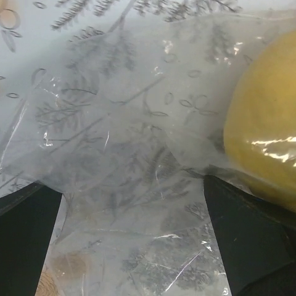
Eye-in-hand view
Operator: The lemon at (281, 123): left or right of the hand?
Options: left | right
Robot: right
